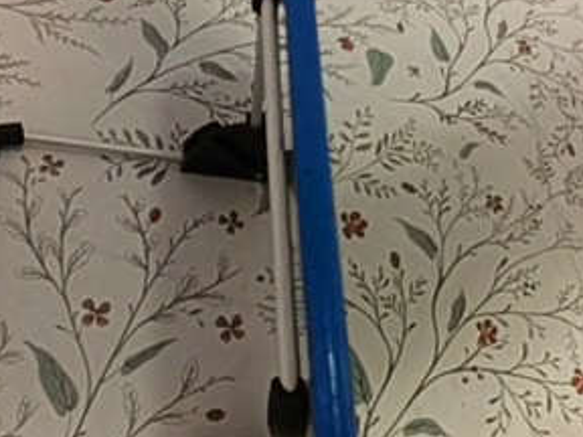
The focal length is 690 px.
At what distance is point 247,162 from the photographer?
349 millimetres

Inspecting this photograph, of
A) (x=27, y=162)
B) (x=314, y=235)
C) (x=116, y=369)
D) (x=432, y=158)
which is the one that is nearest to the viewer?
(x=314, y=235)

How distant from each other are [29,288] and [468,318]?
22.7 centimetres

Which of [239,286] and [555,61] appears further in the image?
[555,61]

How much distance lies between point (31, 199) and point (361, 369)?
0.176 metres

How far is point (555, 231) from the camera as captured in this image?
0.425 meters

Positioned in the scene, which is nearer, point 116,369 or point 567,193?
point 116,369

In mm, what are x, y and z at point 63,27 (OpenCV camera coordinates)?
(-125, -103, 353)

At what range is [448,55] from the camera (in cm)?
46.2

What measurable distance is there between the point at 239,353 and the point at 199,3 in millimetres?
211

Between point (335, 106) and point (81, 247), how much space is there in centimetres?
17.3

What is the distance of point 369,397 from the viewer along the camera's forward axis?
32.4 cm

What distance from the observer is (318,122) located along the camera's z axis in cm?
11.1

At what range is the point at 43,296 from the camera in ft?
0.946

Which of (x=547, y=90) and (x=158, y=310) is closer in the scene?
(x=158, y=310)

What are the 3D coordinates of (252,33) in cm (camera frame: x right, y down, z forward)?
(-2.4, -11.0, 40.2)

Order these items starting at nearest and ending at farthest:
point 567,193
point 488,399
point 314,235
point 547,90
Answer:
point 314,235, point 488,399, point 567,193, point 547,90

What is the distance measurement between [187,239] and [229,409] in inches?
3.27

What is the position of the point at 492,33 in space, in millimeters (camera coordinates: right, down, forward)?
(152, -141, 496)

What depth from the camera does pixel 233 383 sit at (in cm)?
30.4

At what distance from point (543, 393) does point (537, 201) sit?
131 millimetres

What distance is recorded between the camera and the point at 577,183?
17.95 inches

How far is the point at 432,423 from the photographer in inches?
13.00
